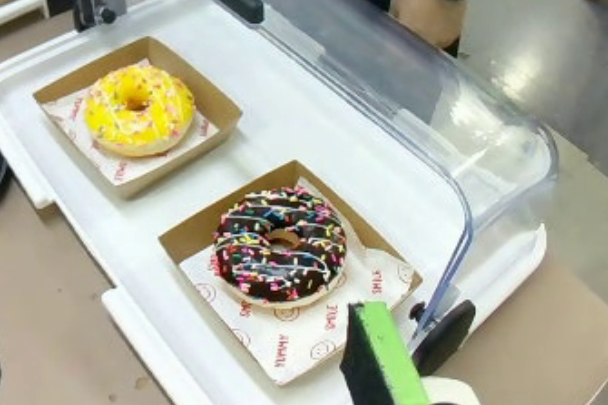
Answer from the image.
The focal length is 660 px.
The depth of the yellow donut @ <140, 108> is 56.7 centimeters.
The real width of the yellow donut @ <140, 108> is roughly 9.3 centimeters.
